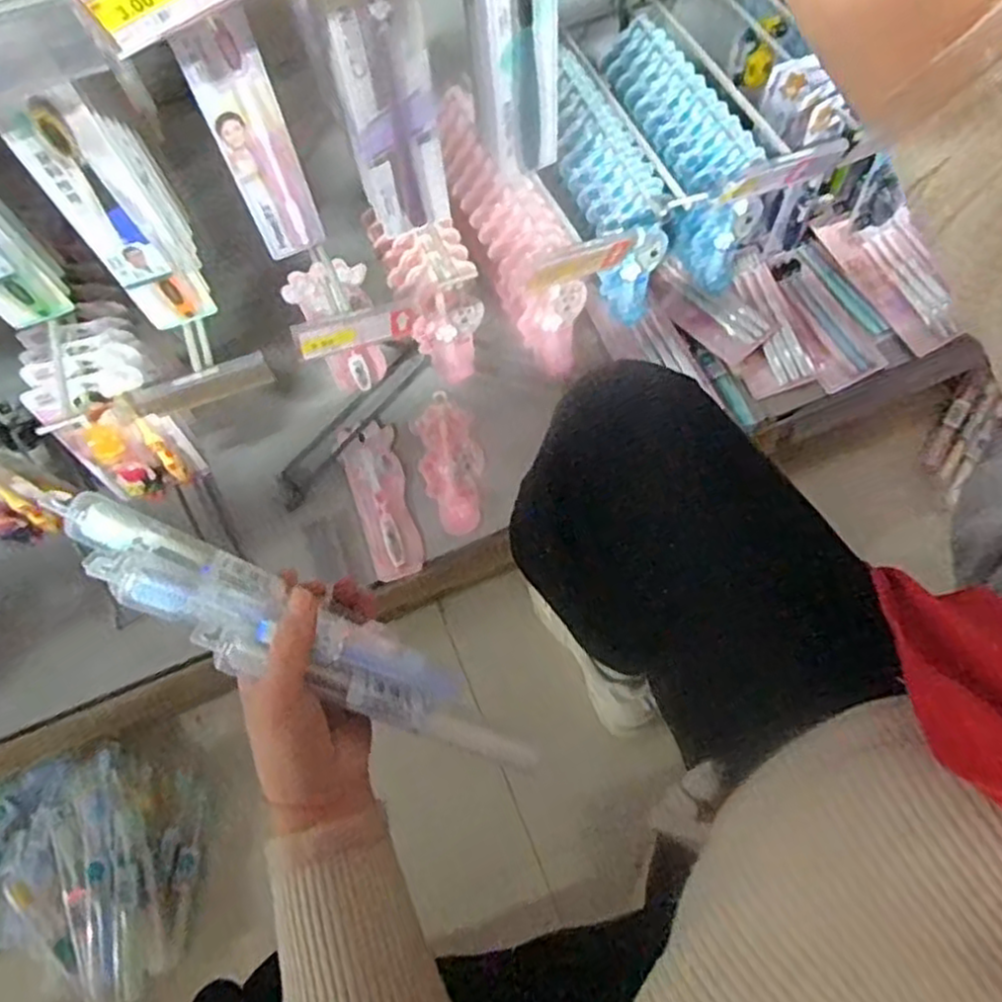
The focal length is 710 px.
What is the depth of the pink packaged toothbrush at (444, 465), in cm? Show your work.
Edge pixels: (432, 398), (476, 531)
Real span across the view ≈ 17.1 cm
Apparent span = sqrt((476 - 432)^2 + (531 - 398)^2) = 140 px
Depth = focal length * real span / apparent span = 710 * 17.1 / 140 = 86.7 cm
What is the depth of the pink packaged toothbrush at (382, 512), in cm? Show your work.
Edge pixels: (369, 423), (409, 577)
Real span across the view ≈ 19.0 cm
Apparent span = sqrt((409 - 369)^2 + (577 - 423)^2) = 159 px
Depth = focal length * real span / apparent span = 710 * 19.0 / 159 = 84.8 cm
